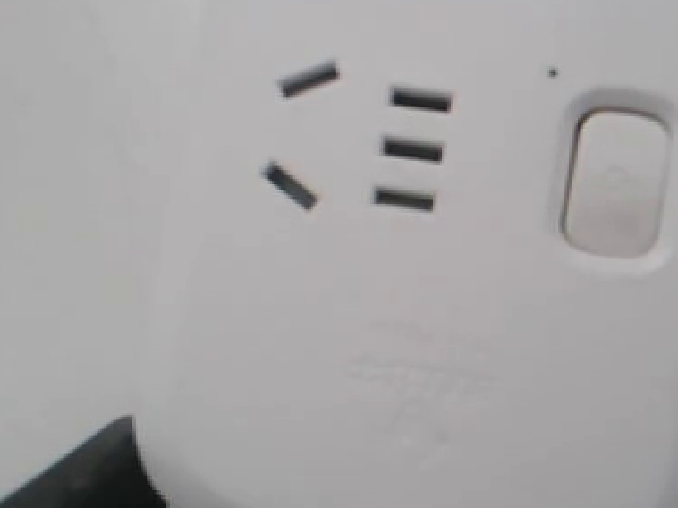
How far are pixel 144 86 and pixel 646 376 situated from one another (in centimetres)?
9.4

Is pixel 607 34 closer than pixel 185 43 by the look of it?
Yes

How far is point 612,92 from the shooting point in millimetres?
104

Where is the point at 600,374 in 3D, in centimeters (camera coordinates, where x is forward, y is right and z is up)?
(9.9, 3.0, -1.4)

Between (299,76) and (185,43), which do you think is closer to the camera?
(299,76)

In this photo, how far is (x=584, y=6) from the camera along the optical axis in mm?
106

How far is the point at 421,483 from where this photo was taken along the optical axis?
0.100 metres

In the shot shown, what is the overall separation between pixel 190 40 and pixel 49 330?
5.3 centimetres

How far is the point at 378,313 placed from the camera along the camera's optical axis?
0.340ft

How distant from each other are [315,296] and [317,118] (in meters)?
0.022

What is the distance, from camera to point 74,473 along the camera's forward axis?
106mm

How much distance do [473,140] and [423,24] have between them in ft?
0.052

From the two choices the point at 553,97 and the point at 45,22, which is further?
the point at 45,22

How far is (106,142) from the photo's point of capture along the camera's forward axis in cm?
15.0

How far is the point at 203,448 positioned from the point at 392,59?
5.2 cm

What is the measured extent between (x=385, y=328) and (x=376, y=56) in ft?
0.110

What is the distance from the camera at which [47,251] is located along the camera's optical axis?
0.490 feet

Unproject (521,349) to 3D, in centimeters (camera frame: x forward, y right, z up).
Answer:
(10.1, 2.1, -1.1)

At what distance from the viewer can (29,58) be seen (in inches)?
6.06

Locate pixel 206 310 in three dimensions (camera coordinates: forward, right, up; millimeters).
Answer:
(107, -16, -7)

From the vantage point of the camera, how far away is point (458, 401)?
101mm
